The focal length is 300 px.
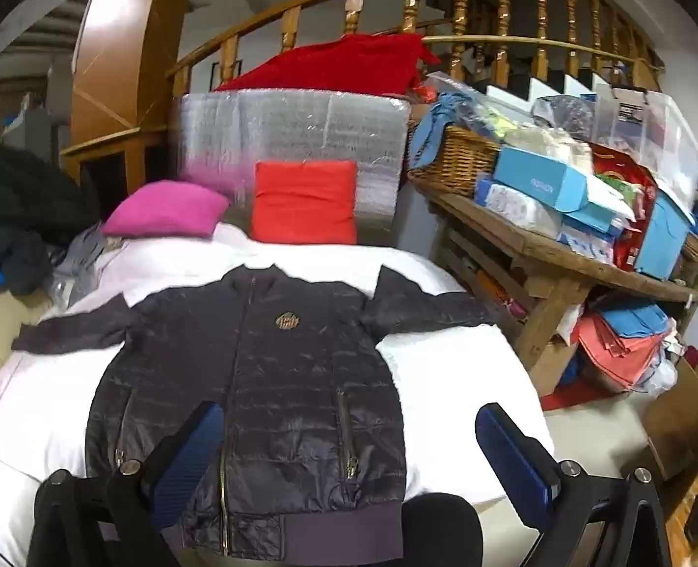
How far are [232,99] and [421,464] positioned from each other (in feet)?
4.306

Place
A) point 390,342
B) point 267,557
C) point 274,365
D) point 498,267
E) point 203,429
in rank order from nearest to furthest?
point 203,429
point 267,557
point 274,365
point 390,342
point 498,267

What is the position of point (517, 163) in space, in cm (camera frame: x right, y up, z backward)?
(44.1, 32.7, -66.4)

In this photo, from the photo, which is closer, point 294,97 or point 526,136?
point 526,136

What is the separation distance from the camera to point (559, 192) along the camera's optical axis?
1.702ft

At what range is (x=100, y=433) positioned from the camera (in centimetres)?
28.1

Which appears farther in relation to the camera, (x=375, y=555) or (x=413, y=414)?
(x=413, y=414)

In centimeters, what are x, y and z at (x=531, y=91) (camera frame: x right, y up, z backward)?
(93.2, 102.3, -111.4)

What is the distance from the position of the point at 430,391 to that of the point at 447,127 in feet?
2.392

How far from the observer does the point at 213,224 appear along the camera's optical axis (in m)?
0.814

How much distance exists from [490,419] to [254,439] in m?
0.347

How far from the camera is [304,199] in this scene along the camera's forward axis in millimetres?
1101

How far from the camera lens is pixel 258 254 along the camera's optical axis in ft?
2.961

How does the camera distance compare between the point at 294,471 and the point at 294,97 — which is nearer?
the point at 294,471

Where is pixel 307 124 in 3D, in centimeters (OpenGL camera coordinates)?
(-16.4, 64.5, -109.4)

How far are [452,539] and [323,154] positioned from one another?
125.9cm

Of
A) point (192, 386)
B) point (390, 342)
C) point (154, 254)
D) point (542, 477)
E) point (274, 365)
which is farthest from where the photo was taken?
point (154, 254)

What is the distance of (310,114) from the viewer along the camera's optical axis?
42.26 inches

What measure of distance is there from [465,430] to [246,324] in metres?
0.442

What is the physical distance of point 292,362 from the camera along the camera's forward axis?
1.566ft

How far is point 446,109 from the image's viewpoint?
0.767m

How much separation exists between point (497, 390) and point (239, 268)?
679mm

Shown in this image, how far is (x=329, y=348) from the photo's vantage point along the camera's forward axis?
0.517 meters
